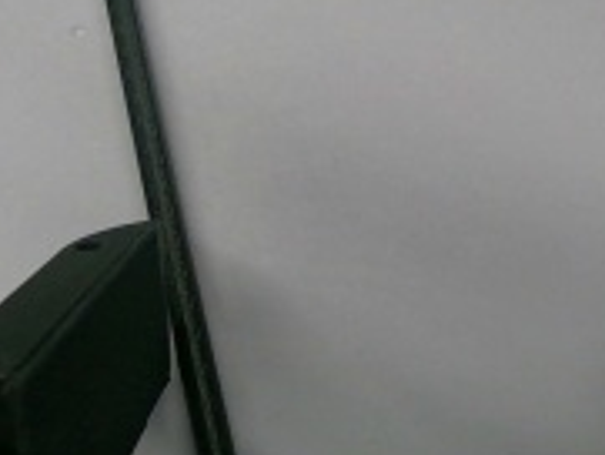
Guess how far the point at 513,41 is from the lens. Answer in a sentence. Its depth is about 5.0 in.
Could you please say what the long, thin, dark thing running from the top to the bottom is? It looks like a dark strip or bar, though its exact purpose isn't clear.
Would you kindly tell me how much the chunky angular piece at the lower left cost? Sorry, the photo can't show its price.
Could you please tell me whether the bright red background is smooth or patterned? It's plain grey, not bright red.
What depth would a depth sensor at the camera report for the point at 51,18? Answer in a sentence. I'd say 5.4 in.
